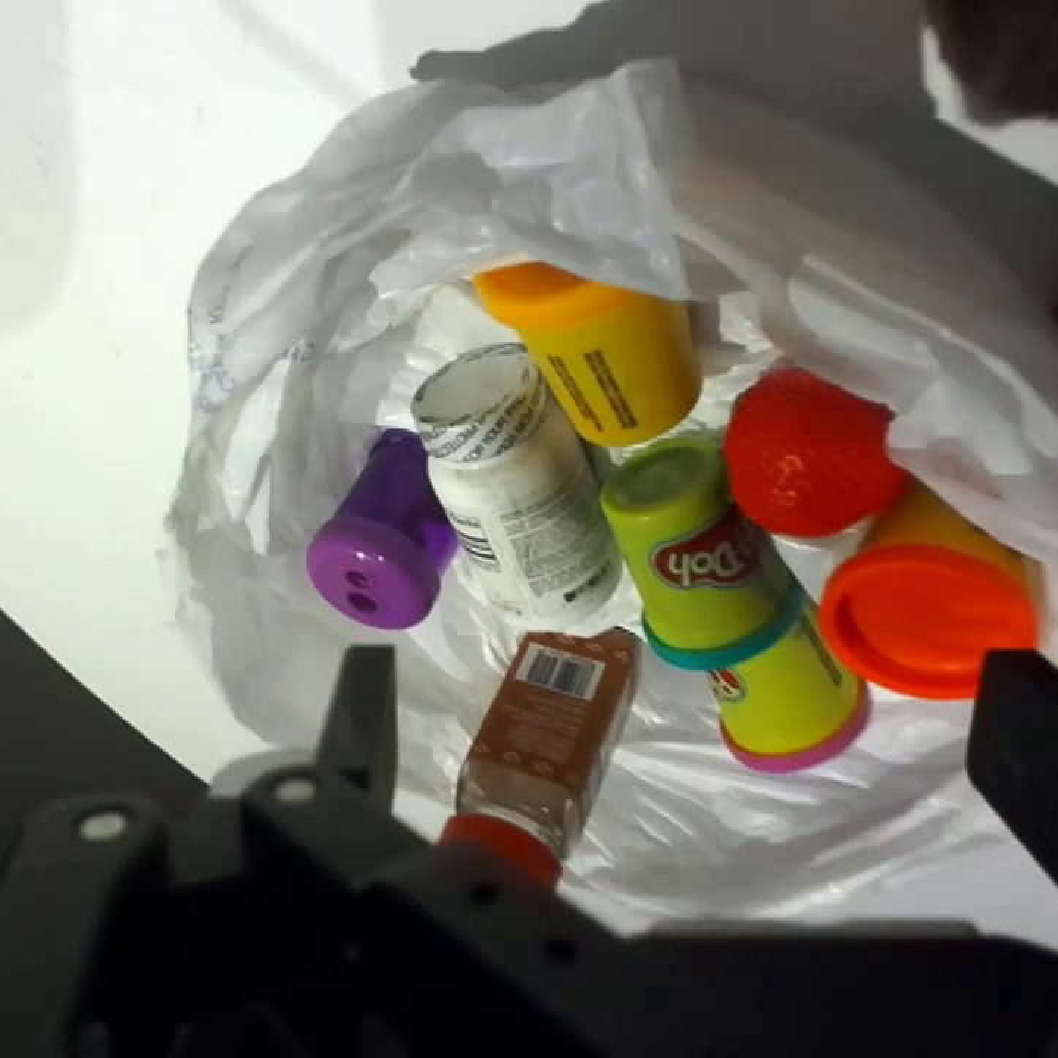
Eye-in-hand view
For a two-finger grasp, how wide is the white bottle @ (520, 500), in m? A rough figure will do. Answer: 0.04
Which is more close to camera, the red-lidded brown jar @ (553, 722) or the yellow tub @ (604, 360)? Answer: yellow tub
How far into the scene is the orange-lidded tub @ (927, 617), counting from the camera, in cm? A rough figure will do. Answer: 27
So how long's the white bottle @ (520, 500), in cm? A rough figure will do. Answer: 9
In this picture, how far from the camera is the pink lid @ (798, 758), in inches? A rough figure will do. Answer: 13
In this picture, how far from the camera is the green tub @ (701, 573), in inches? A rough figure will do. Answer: 12
